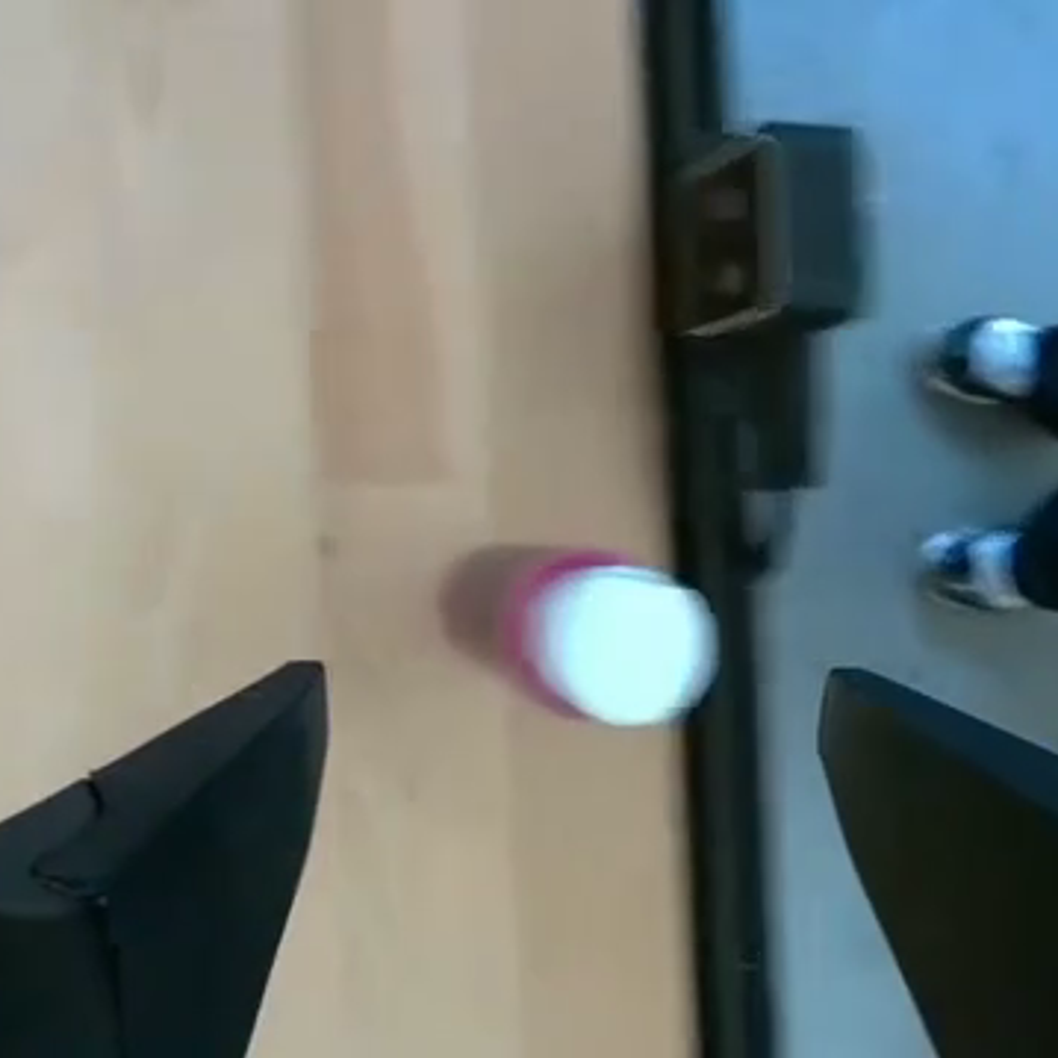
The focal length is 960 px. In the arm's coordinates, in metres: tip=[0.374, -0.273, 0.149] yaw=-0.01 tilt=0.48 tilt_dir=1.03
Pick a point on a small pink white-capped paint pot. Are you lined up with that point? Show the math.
Small pink white-capped paint pot: at (570, 617)
Going straight down, the gripper lands at: (380, 646)
Offset right in the image ~ 0.018 m
Offset up in the image ~ 0.009 m
Image right, in the arm's axes = (cos(yaw), sin(yaw)) = (cos(-0.01), sin(-0.01)) = (1.000, -0.010)
Image up, in the arm's axes = (-sin(yaw), cos(yaw)) = (0.010, 1.000)
Move = offset right * image right + offset up * image up = 0.018 * (1.000, -0.010) + 0.009 * (0.010, 1.000) = (0.018, 0.009) m
Goal = tip + move = (0.374, -0.273) + (0.018, 0.009) = (0.392, -0.264) m
Length of the move = sqrt(0.018**2 + 0.009**2) = 0.02012 m
Lined up (within 0.02 m)? 0.02012 >= 0.02, so no
